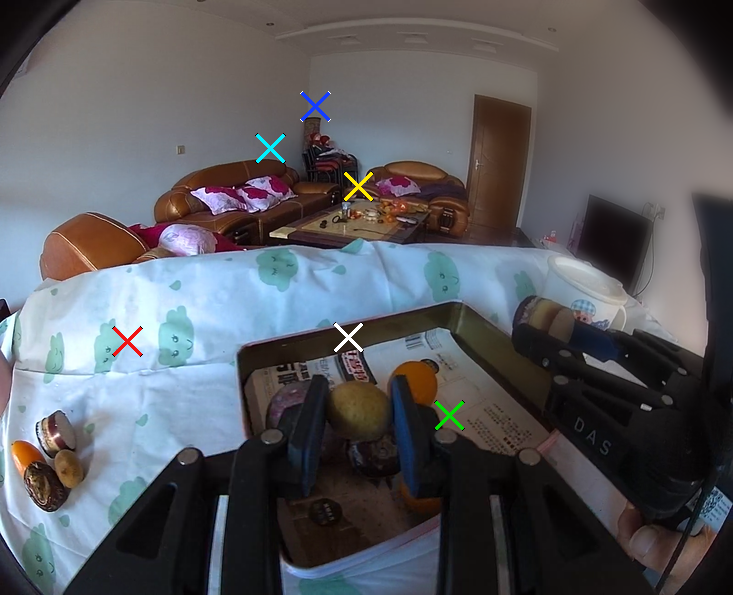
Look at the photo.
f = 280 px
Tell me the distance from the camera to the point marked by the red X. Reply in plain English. The depth of the point marked by the red X is 0.22 m.
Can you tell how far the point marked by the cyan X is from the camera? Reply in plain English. Measured from the camera, the point marked by the cyan X is 3.17 m away.
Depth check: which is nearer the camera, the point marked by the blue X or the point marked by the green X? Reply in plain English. When the point marked by the blue X and the point marked by the green X are compared by distance to the camera, the closer is the point marked by the green X.
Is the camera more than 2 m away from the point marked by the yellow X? yes
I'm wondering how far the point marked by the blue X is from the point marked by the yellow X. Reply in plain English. The actual distance between the point marked by the yellow X and the point marked by the blue X is close to 1.85 m.
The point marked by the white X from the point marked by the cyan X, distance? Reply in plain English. The estimated distance from the point marked by the cyan X to the point marked by the white X is 3.88 m.
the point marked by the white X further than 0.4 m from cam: no
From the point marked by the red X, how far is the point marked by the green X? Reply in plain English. The straight-line distance between the point marked by the red X and the point marked by the green X is 0.31 m.
